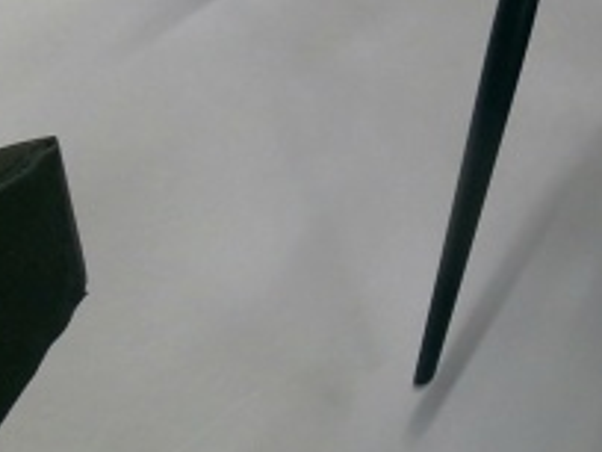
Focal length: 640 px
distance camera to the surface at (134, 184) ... 22.3 cm
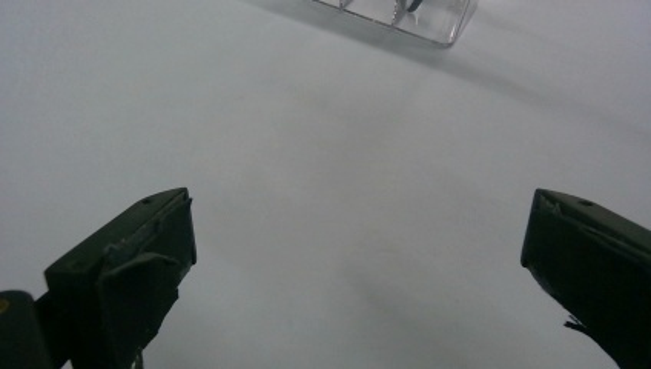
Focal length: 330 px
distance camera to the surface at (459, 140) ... 19.1 cm
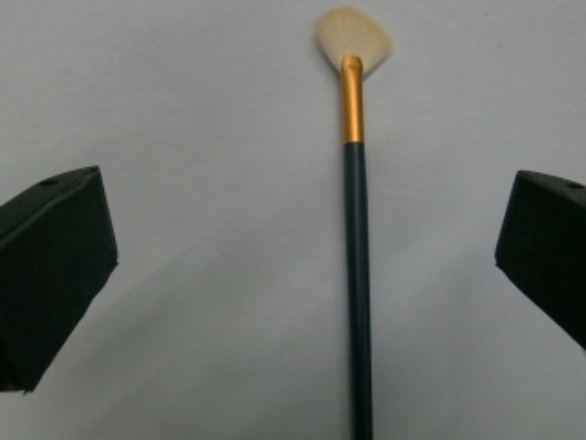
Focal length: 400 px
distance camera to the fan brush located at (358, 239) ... 13.9 cm
